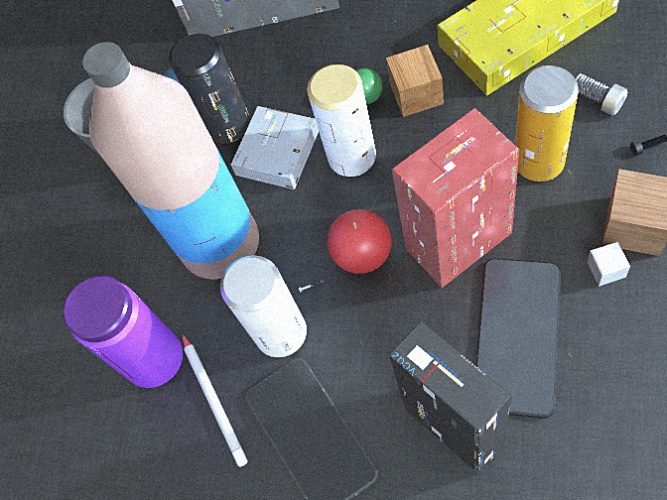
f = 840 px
Input: How far does the pen @ (214, 403) sit from the block @ (415, 80)?
[A] 72cm
[B] 134cm
[C] 39cm
[D] 246cm
Output: C
Input: Estimate how far from the lens the block @ (415, 80) is.
[A] 168cm
[B] 316cm
[C] 89cm
Output: C
Input: How far away from the viewer does the point at (427, 260) sit?
[A] 37cm
[B] 179cm
[C] 82cm
Output: C
Input: What distance separates the pen @ (214, 403) from the camera?
[A] 81cm
[B] 122cm
Output: A
